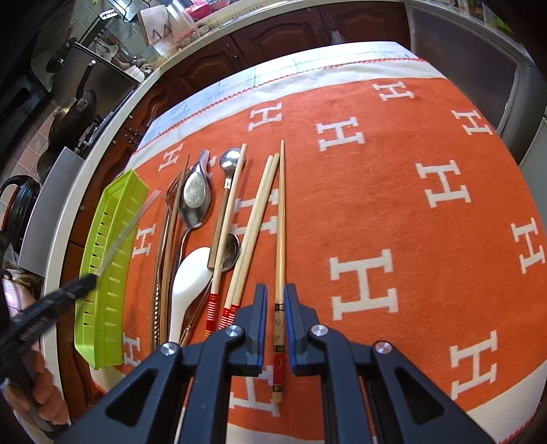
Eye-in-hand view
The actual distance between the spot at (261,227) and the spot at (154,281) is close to 13.8 cm.
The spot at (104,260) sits 20.3 cm from the camera.
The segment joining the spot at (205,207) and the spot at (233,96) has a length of 24.0 cm.
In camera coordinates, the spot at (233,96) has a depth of 30.7 cm.
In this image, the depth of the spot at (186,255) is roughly 20.5 cm.
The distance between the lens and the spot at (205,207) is 20.8 cm.
